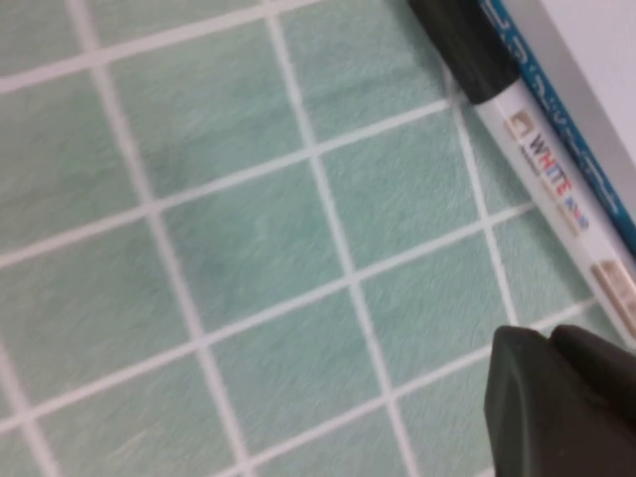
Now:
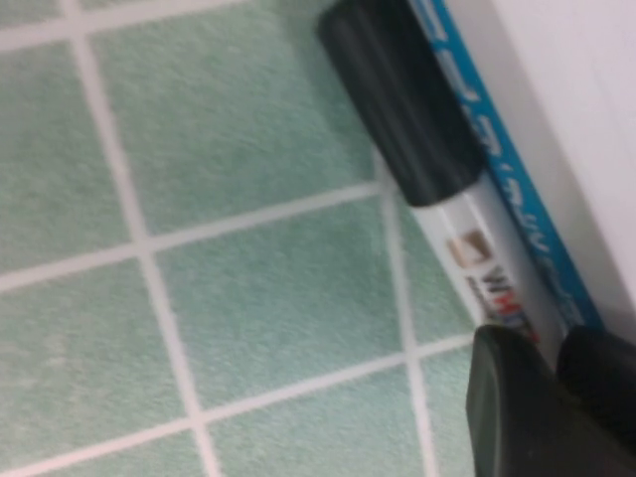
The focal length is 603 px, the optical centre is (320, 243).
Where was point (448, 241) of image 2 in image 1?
[504, 123]
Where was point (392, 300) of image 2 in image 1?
[468, 182]
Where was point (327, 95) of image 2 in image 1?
[414, 44]
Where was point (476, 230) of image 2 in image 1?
[521, 110]
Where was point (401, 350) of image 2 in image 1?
[479, 219]
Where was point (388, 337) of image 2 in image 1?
[469, 209]
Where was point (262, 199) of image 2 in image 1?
[381, 115]
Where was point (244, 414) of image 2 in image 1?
[382, 273]
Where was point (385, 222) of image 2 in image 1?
[458, 126]
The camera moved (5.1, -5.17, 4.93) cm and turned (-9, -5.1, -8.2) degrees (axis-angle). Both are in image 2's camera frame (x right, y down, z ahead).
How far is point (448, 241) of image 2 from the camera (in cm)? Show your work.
Match in image 1: (504, 123)
Lens distortion: small
With the camera's turn undone = (504, 123) rotated by (9, 5.1, 8.2) degrees = (598, 49)
Disparity in y = 49 − 241 = -192 px
Pixels from centre = 49 − 243 = -194 px
Depth = (focal length × move down − pixels from centre × move ahead) ÷ disparity = (603 × (-5.17) − (-194) × 4.93) ÷ (-192) = (-3117.51 − (-956.42)) ÷ (-192) = -2161.09 ÷ (-192) = 11.3 cm
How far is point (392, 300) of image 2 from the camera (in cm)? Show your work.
Match in image 1: (468, 182)
Lens distortion: small
With the camera's turn undone = (468, 182) rotated by (9, 5.1, 8.2) degrees = (546, 108)
Disparity in y = 108 − 300 = -192 px
Pixels from centre = 108 − 243 = -135 px
Depth = (focal length × move down − pixels from centre × move ahead) ÷ disparity = (603 × (-5.17) − (-135) × 4.93) ÷ (-192) = (-3117.51 − (-665.55)) ÷ (-192) = -2451.96 ÷ (-192) = 12.8 cm
